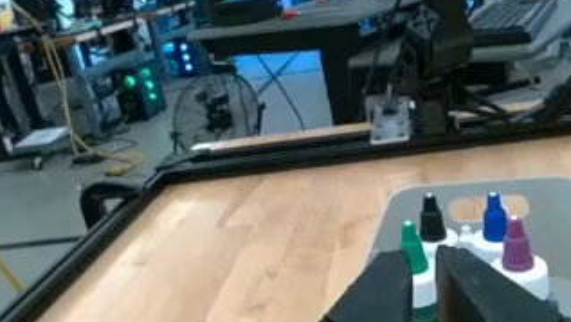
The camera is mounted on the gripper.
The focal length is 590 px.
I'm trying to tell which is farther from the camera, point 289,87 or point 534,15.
point 289,87

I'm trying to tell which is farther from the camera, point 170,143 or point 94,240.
point 170,143

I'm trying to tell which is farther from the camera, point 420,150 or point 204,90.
point 204,90

